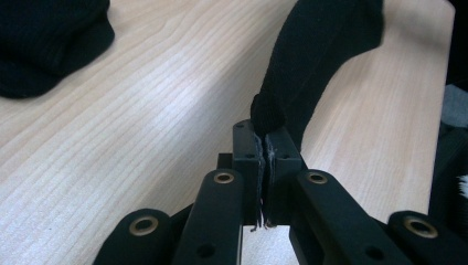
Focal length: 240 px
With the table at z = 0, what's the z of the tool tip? The drop is 4.7 cm.
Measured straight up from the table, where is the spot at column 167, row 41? Its height is 0.0 cm.
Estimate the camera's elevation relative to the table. It's 14.3 cm up.
